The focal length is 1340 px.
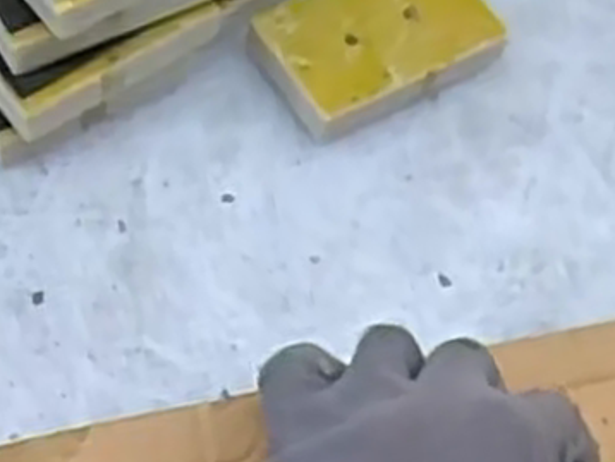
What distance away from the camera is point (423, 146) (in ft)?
1.600

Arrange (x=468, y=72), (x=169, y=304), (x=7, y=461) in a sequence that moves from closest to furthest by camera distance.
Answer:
(x=7, y=461), (x=169, y=304), (x=468, y=72)

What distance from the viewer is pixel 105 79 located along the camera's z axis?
1.463ft

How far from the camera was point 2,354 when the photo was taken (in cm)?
42.1

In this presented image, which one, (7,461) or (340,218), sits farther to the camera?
(340,218)

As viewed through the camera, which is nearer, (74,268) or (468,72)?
(74,268)

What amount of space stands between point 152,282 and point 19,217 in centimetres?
5.2

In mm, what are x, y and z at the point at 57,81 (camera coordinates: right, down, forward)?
(-82, -49, 434)

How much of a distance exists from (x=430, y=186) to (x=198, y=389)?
11.5 cm

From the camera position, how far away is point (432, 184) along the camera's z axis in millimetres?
479

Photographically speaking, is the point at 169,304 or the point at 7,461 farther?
the point at 169,304

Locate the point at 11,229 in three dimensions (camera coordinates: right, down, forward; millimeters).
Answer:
(-100, -1, 446)

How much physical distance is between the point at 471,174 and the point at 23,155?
0.158 metres

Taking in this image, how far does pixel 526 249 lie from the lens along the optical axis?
0.469 meters

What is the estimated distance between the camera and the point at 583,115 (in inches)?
19.68

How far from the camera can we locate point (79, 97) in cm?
44.1

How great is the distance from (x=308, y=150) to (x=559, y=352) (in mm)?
114

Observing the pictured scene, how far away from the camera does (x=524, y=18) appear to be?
1.711ft

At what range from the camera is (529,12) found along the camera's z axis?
523 millimetres

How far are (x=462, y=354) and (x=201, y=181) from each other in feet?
0.402

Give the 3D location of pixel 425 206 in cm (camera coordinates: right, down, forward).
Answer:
(4.0, -0.8, 47.3)

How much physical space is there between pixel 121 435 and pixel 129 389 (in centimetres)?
2.1

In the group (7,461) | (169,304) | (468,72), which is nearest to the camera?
(7,461)
